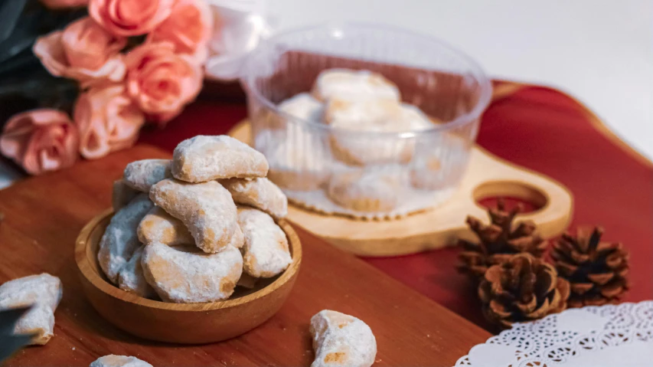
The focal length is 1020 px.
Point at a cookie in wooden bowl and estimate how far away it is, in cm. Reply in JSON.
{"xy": [182, 313], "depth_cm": 47.0}
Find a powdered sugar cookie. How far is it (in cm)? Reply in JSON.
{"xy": [191, 273], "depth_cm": 47.2}
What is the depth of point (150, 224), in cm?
47.7
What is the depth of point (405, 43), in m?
0.765
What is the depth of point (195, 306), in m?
0.471
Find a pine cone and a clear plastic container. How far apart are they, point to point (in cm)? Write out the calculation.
Pine cone: pixel (522, 290), depth ≈ 54.5 cm
Clear plastic container: pixel (365, 152), depth ≈ 63.2 cm
Difference across the image ≈ 11.0 cm
Depth difference = 63.2 - 54.5 = 8.7 cm
Distance = √(difference across the image² + depth difference²) = √(11.0² + 8.7²) = 14.0 cm
